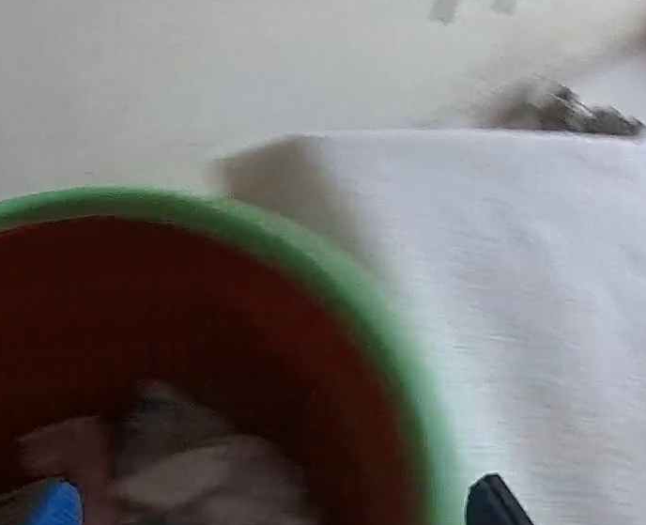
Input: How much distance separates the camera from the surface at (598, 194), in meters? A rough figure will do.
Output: ~0.32 meters.
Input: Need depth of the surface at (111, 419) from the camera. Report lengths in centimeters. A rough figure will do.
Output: ~32 centimeters.
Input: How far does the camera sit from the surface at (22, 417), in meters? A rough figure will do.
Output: ~0.29 meters.
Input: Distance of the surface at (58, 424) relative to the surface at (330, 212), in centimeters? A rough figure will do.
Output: ~20 centimeters.
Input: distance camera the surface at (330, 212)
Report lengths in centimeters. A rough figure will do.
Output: ~27 centimeters.
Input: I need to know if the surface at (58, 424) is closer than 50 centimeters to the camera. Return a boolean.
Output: True
